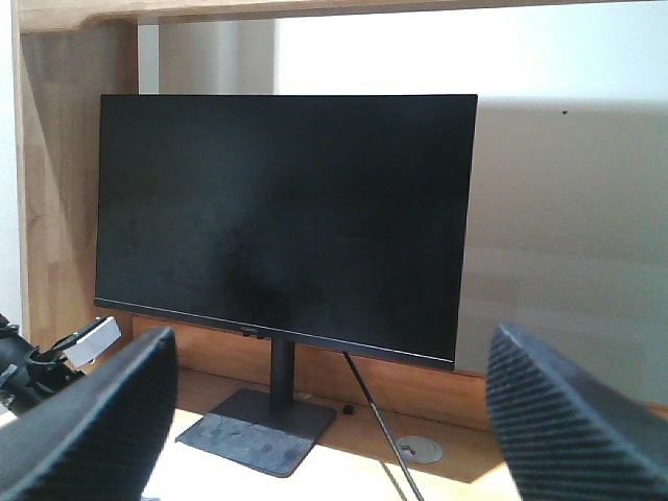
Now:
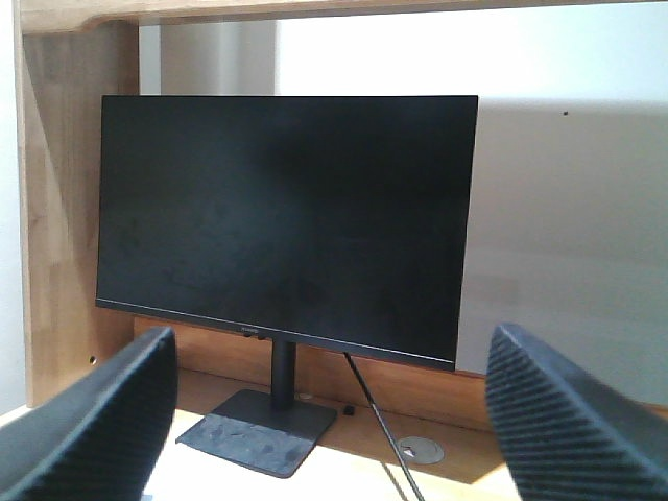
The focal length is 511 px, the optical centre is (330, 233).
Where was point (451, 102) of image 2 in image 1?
[450, 101]
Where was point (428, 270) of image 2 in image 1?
[427, 270]
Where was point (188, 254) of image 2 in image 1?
[187, 253]
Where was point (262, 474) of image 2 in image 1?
[261, 473]
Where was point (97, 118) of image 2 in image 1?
[96, 117]
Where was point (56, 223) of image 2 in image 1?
[55, 223]
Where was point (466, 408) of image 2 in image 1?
[465, 407]
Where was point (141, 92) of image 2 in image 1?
[139, 91]
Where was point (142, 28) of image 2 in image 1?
[141, 27]
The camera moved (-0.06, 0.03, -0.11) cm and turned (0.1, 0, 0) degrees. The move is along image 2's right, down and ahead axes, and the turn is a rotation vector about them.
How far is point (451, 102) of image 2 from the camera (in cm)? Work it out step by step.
Match in image 1: (450, 101)
Lens distortion: small
Corrected for the turn = (450, 101) rotated by (-0.1, 0, 0) degrees = (450, 102)
Parallax in x = 450 - 451 = -1 px, too small to triangulate
Depth ≈ 59.4 cm
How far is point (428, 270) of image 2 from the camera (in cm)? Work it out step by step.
Match in image 1: (427, 270)
Lens distortion: small
Corrected for the turn = (427, 270) rotated by (-0.1, 0, 0) degrees = (427, 271)
Parallax in x = 427 - 428 = -1 px, too small to triangulate
Depth ≈ 61.0 cm
